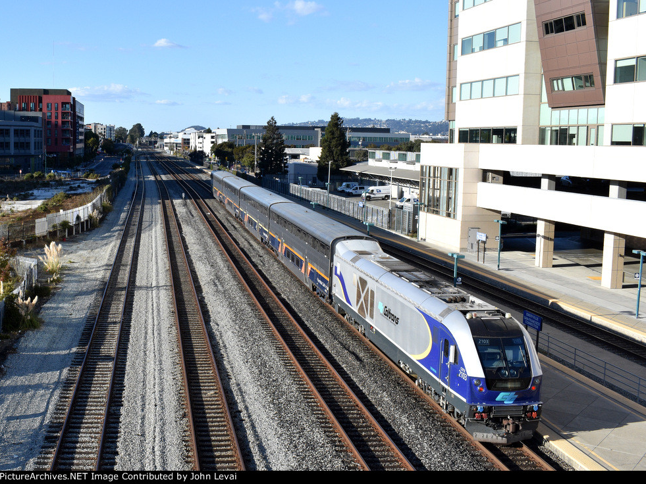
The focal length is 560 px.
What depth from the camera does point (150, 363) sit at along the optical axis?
18.8 m

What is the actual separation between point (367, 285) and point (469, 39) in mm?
31330

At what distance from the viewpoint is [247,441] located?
1369 cm

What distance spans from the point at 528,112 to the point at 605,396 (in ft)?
87.9

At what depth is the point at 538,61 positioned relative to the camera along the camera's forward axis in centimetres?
3859

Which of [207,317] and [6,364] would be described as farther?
[207,317]

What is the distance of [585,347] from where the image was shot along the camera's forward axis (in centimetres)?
2163

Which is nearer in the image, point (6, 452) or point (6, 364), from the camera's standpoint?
point (6, 452)

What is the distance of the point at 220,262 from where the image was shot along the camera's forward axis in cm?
3560

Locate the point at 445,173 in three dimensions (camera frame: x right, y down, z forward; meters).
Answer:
(9.72, -5.41, 44.12)

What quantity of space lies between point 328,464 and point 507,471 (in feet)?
13.0

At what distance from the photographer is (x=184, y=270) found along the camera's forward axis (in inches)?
1306

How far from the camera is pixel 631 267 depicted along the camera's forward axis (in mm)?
38300

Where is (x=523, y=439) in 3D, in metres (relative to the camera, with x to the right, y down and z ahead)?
(4.86, 4.79, 13.45)

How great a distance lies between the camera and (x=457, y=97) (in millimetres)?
45650

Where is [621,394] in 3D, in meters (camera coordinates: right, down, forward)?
(9.31, 4.77, 17.31)

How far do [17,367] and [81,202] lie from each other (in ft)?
153

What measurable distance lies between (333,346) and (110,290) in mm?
13732

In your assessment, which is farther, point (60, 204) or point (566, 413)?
point (60, 204)

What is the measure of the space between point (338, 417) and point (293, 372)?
3529 mm

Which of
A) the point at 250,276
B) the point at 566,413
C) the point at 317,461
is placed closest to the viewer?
the point at 317,461

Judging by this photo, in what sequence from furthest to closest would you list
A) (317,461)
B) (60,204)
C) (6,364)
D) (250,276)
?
1. (60,204)
2. (250,276)
3. (6,364)
4. (317,461)

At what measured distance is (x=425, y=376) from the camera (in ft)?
51.2
